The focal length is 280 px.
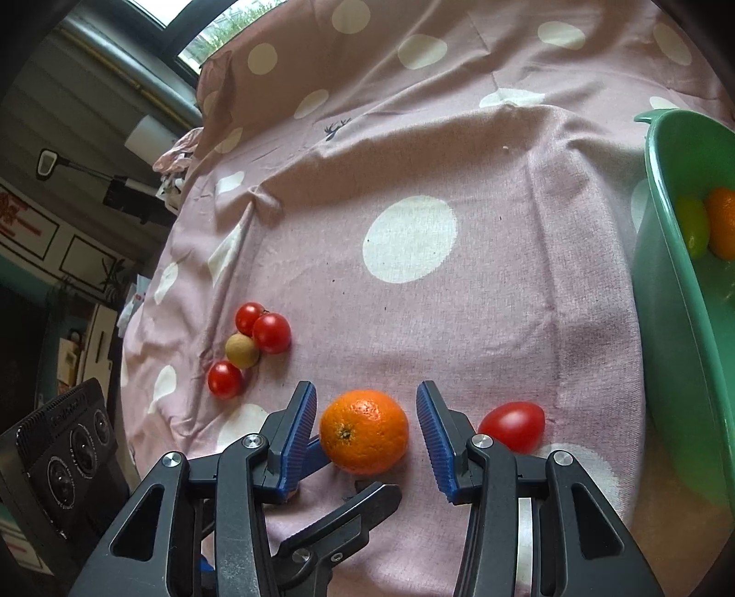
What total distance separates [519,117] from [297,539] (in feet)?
0.848

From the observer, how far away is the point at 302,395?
104 millimetres

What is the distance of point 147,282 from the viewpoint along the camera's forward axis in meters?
0.811

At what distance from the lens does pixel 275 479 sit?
6.6cm

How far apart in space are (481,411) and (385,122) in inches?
9.94

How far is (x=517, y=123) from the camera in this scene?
0.144m

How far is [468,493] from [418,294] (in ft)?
0.399

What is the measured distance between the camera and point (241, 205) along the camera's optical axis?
26.1cm

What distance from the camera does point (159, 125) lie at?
687mm

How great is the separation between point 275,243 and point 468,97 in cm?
24.5

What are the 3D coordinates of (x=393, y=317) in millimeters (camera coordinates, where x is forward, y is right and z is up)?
(170, 16, -1)

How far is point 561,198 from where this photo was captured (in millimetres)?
117

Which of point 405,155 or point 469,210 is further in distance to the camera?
point 405,155

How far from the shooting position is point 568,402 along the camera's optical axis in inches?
3.73

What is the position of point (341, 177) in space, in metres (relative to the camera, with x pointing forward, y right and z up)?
(0.222, -0.022, 0.117)

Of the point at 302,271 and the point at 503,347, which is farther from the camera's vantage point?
the point at 302,271

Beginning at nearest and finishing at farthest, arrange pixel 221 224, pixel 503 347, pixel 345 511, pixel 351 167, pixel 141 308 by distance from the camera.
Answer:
pixel 345 511, pixel 503 347, pixel 351 167, pixel 221 224, pixel 141 308
